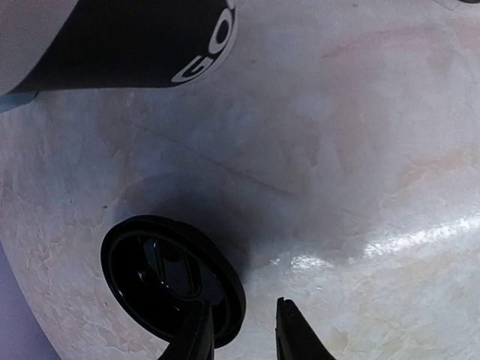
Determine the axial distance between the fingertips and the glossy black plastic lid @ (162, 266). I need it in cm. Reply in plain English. 4.6 centimetres in the pointing direction.
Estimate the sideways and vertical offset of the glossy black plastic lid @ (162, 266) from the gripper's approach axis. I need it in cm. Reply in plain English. Go 4.7 centimetres to the left and 2.2 centimetres down.
